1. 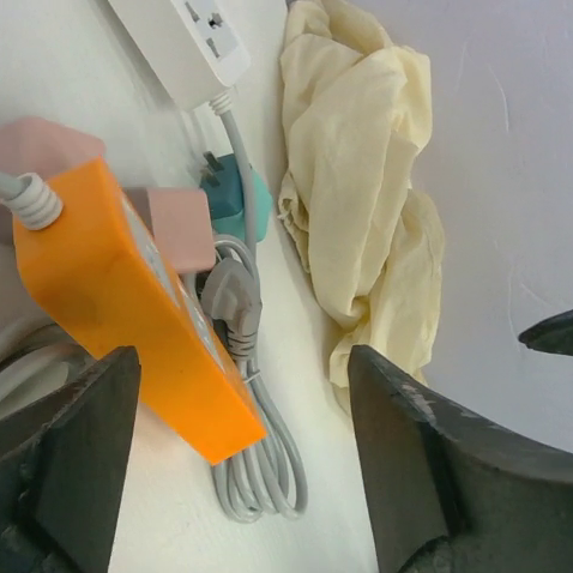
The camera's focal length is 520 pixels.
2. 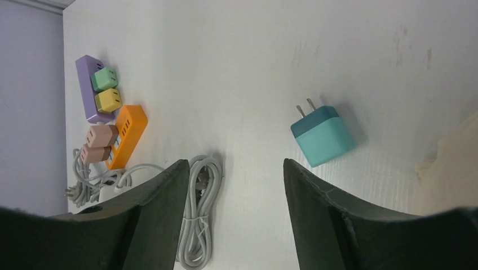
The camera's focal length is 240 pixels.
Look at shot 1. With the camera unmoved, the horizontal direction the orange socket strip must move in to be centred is right.
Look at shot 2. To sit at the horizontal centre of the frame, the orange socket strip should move right.
